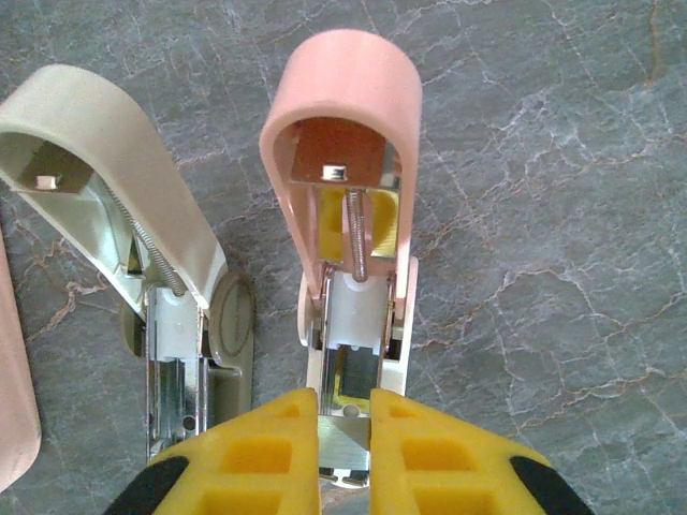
Question: Tell me whether the point at x=592, y=207 is closer to the camera than the opened pink stapler at x=341, y=161. Write 1 for yes and 0 for no.
Answer: 0

Question: For this image, determine the depth of the point at x=624, y=269.
Answer: 0.111 meters

Question: Estimate the distance between the camera and the point at x=263, y=329.
Answer: 0.127 meters

Question: Length of the straight line joining the point at x=519, y=432 and the point at x=539, y=467?
Answer: 0.062 meters

Question: how far away is the point at x=126, y=408 from the camera in this shot
Answer: 0.135 meters

Question: Taking the point at x=539, y=467 as the reference, how far behind it is the point at x=519, y=432 in depth?
Answer: 0.056 meters

